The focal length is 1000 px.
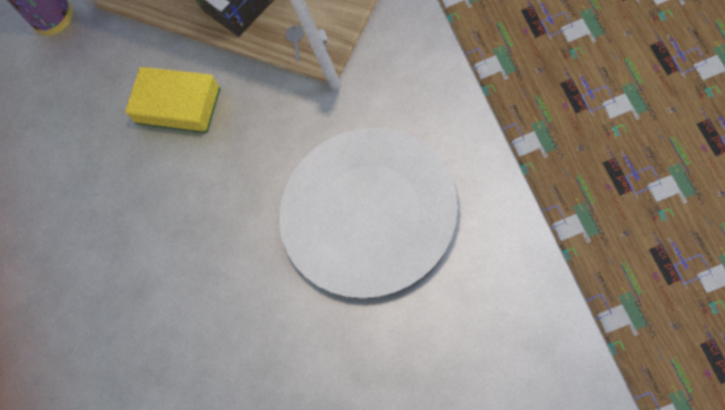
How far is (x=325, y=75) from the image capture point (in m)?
1.314

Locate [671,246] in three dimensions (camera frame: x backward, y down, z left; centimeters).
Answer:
(-183.6, 7.4, -55.6)

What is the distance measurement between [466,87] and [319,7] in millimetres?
242

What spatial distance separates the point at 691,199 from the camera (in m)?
1.861

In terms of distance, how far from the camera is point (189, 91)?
1343mm

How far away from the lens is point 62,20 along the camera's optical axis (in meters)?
1.456

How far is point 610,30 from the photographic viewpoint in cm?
201.3

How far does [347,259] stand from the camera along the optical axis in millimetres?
1250

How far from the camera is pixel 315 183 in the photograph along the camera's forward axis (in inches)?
50.80

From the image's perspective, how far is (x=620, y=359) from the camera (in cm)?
178.2

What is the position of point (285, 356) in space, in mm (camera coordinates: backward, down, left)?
(-1225, 185, 94)

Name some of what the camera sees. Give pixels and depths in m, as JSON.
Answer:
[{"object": "sponge", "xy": [174, 99], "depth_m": 1.343}]
